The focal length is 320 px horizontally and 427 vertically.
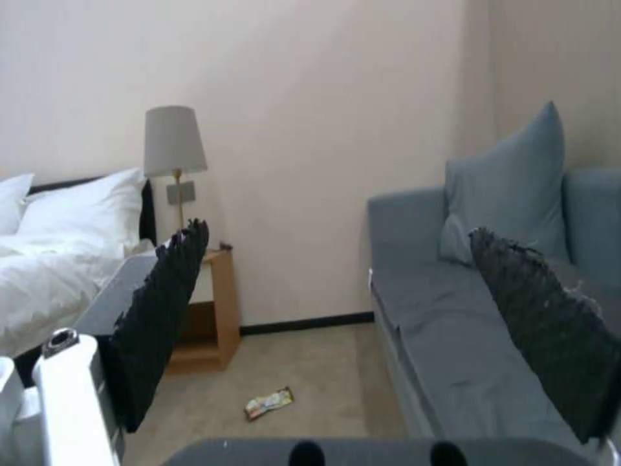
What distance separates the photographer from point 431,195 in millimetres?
1674

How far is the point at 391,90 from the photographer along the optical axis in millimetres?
1801

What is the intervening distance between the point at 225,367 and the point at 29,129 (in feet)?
5.50

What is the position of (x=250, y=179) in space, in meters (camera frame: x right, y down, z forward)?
(-0.363, -0.247, 1.907)

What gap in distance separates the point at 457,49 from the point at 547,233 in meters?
1.02

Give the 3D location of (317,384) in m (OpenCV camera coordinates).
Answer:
(0.031, 0.493, 1.373)

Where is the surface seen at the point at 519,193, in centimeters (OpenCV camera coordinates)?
(76.9, -11.3, 115.1)

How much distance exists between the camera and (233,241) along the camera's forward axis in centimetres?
193.5

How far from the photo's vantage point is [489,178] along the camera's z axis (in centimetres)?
129.2

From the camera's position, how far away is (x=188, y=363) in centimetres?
159.0

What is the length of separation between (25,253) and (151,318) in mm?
1512

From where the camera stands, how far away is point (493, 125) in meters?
1.77

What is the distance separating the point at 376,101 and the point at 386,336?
1088mm

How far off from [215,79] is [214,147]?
0.29 metres

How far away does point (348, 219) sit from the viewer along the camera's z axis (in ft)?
6.17

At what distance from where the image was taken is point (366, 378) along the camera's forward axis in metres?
1.37

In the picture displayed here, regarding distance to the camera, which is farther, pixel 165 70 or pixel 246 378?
pixel 165 70

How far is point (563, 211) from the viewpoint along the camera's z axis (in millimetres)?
1078

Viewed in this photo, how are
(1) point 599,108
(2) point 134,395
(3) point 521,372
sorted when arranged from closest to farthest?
(2) point 134,395
(3) point 521,372
(1) point 599,108

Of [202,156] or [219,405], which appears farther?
[202,156]

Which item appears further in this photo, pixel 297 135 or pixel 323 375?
pixel 297 135

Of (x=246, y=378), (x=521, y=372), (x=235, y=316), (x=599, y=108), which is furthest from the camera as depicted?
(x=235, y=316)

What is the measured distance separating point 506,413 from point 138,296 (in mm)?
609
